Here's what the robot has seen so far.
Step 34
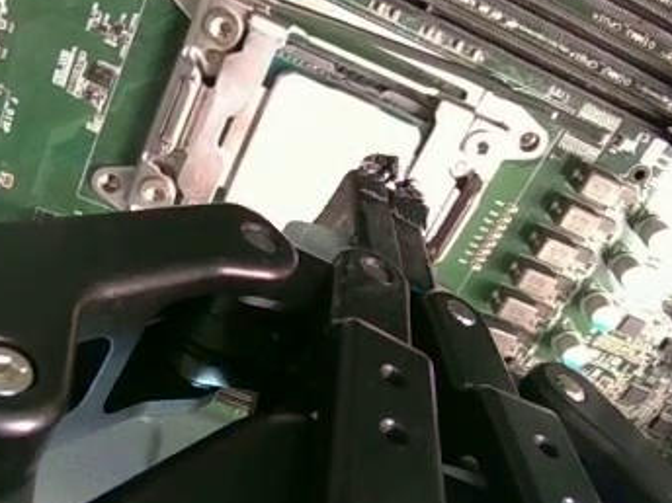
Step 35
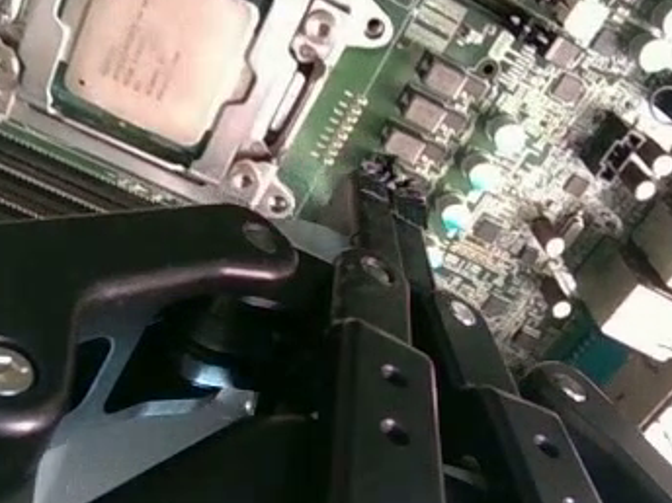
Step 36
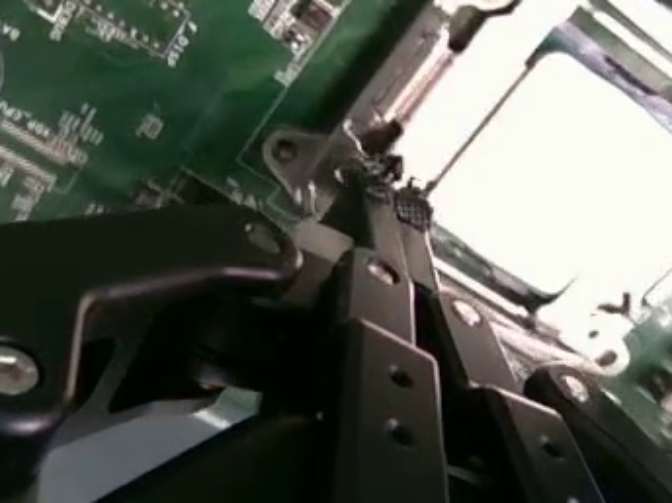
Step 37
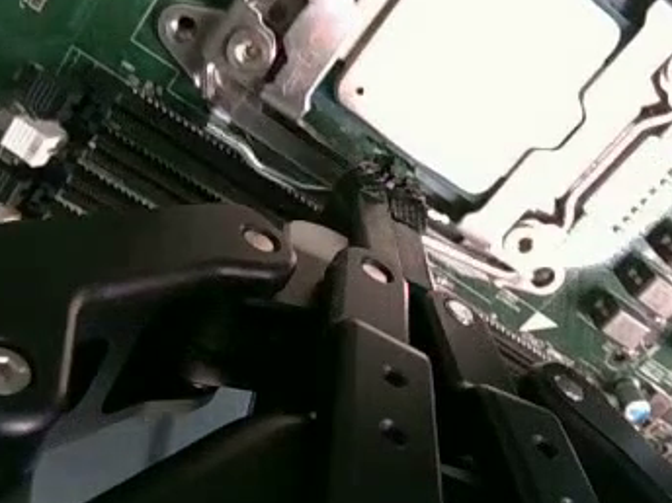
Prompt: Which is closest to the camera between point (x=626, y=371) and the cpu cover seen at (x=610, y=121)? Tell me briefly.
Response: The cpu cover seen at (x=610, y=121).

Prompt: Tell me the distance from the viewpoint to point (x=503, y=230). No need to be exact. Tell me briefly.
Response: About 6 inches from the camera.

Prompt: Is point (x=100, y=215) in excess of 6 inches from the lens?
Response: nope

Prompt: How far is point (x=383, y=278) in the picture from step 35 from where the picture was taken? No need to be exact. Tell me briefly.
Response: 5 inches, roughly.

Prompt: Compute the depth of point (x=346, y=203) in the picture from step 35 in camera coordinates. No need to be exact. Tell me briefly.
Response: Looks like 6 inches.

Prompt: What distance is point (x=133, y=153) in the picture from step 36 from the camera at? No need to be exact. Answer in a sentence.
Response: It's 6 inches away.

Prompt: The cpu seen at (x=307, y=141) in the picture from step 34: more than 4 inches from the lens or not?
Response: yep

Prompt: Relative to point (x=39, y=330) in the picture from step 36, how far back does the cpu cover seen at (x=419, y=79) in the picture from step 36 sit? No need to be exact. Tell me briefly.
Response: Roughly 3 inches farther from the camera.

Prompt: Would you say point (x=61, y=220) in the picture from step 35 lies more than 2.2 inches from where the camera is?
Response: yep

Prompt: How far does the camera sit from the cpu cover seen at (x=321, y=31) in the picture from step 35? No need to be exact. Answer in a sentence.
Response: The depth is 8 inches.

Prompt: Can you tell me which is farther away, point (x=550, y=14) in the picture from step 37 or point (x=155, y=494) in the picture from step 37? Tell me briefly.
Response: Farther: point (x=550, y=14) in the picture from step 37

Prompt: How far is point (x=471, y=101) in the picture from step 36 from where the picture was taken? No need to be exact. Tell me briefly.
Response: 6 inches, roughly.

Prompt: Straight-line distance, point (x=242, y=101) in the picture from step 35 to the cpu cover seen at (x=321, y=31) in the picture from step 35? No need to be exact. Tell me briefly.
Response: Roughly 1 inch.

